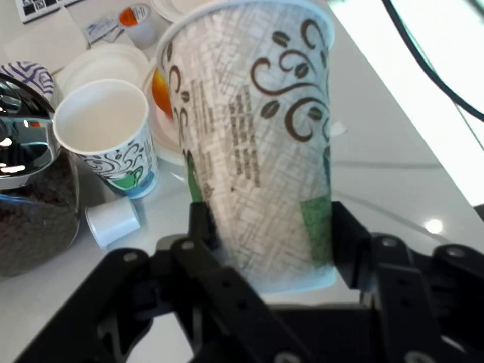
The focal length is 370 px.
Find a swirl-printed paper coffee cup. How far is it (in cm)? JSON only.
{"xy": [244, 51], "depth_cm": 13.7}
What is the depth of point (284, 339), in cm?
7.5
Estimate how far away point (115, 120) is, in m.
0.354
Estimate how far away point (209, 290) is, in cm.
9.4
